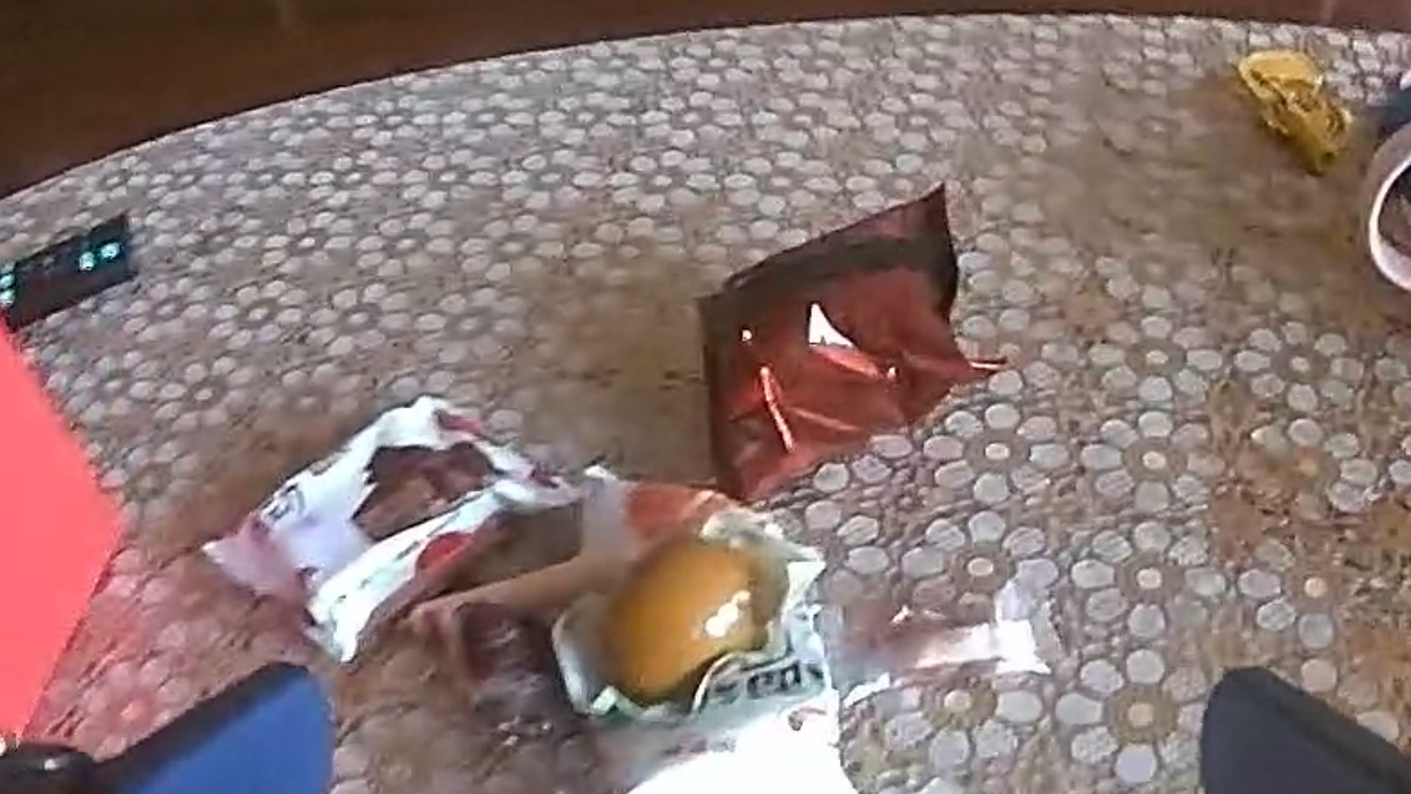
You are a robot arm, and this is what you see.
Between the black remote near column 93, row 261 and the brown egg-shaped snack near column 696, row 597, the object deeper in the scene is the black remote.
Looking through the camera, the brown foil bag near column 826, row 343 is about 385mm away.
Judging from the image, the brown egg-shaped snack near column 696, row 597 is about 47mm long.
